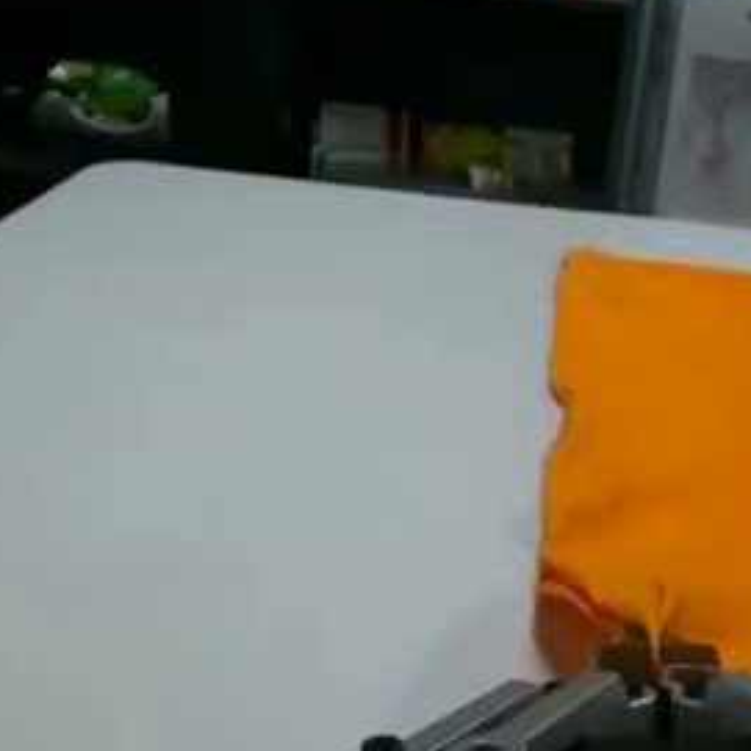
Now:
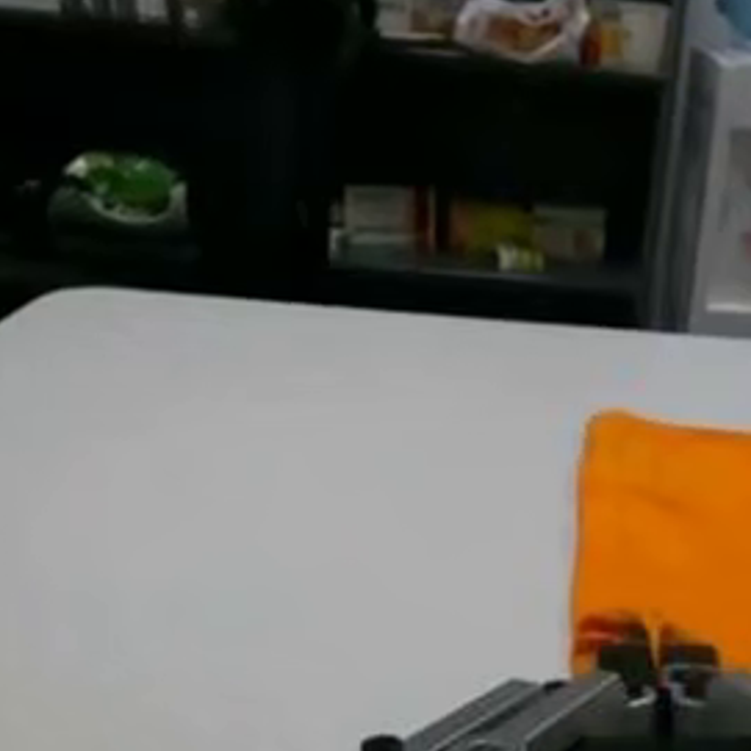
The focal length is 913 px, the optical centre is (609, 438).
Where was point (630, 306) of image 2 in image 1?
hidden
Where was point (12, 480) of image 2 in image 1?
[108, 296]
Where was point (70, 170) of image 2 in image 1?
[52, 76]
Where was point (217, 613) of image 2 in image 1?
[287, 383]
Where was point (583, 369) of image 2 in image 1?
[558, 240]
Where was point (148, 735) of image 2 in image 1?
[252, 448]
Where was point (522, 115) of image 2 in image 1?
[493, 38]
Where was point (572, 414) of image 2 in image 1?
[549, 270]
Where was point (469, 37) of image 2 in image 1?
out of view
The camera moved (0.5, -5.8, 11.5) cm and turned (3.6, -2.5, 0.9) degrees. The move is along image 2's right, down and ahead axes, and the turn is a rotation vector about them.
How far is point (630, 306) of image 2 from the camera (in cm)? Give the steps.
In image 1: hidden, so can't triangulate
Depth ≈ 173.2 cm
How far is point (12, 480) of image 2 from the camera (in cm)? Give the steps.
In image 1: (108, 296)
Lens distortion: too large to triangulate
Depth ≈ 37.9 cm
